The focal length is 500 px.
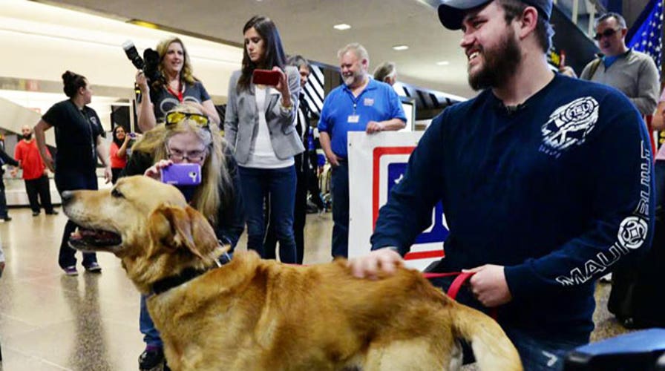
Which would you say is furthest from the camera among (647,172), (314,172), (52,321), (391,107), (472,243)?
(314,172)

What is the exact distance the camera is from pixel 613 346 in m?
0.56

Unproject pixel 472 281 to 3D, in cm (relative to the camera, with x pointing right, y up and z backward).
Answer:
(40, -27, -141)

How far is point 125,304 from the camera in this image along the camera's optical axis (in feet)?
12.5

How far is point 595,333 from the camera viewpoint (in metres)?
3.13

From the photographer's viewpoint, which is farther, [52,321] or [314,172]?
[314,172]

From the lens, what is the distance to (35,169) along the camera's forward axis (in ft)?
34.0

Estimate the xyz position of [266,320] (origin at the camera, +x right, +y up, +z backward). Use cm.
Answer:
(-20, -42, -155)

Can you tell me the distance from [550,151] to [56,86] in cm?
1240

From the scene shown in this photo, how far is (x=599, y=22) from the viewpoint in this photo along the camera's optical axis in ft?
14.5

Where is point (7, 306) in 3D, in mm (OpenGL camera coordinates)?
(-2475, -923, -3781)

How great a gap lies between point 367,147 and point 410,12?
6718 millimetres

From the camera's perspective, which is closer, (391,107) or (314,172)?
(391,107)

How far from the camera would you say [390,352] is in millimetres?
1398

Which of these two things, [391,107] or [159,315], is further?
[391,107]

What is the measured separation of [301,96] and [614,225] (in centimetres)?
372

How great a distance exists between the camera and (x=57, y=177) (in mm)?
4500

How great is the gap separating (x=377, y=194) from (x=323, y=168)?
880 cm

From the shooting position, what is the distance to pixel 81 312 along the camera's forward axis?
360 centimetres

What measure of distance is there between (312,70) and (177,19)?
6.43 metres

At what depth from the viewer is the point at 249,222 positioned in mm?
3350

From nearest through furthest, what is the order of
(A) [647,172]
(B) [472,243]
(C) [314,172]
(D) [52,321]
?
(A) [647,172], (B) [472,243], (D) [52,321], (C) [314,172]

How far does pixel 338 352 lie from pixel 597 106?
1014mm
